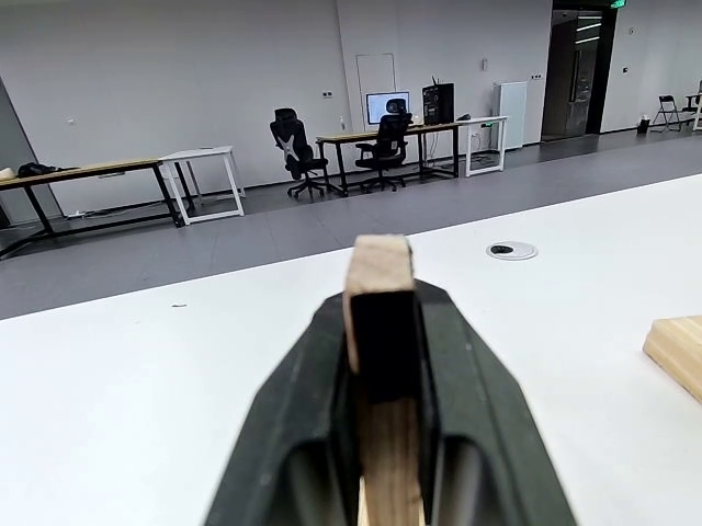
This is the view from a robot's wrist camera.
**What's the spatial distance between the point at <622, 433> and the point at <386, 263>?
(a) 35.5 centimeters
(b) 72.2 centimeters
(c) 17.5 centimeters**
(c) 17.5 centimeters

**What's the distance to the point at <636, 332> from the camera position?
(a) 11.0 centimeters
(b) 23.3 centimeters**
(b) 23.3 centimeters

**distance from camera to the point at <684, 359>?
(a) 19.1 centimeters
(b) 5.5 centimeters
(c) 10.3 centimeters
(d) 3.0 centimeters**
(a) 19.1 centimeters

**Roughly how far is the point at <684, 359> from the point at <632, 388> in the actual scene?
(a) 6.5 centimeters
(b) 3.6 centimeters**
(b) 3.6 centimeters

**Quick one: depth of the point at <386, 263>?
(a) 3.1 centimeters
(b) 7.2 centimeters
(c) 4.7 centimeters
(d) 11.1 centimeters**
(b) 7.2 centimeters

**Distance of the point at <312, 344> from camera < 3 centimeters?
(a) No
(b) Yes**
(a) No

